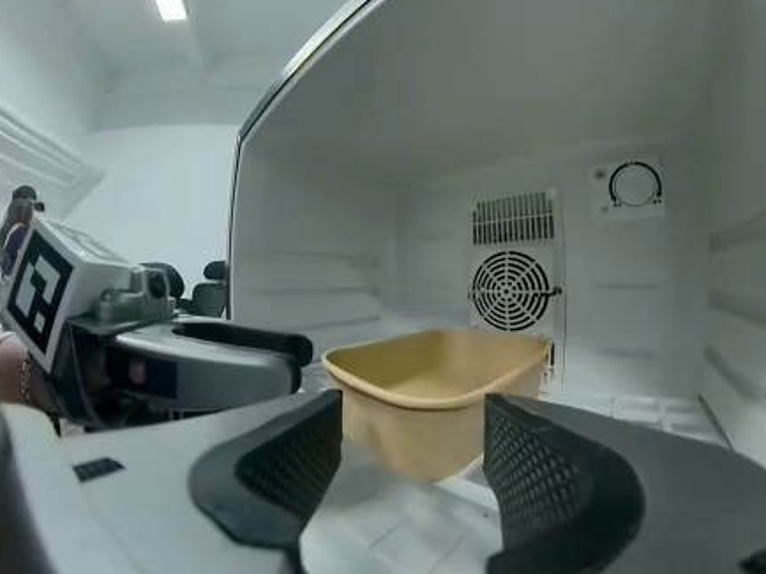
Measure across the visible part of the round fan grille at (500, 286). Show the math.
Physical span ≈ 8.0 cm
Endpoints: (475, 273), (544, 308)
Span in the image = √((544 - 475)² + (308 - 273)²) = 77 px
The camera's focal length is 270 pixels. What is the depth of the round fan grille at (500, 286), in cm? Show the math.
Depth = focal length · physical span / span in the image = 270 · 8.0 / 77 = 28.1 cm
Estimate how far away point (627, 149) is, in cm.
18.7
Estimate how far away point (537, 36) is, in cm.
10.5
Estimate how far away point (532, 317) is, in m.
0.244
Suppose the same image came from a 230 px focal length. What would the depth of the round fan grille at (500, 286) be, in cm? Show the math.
Depth = focal length · physical span / span in the image = 230 · 8.0 / 77 = 23.9 cm
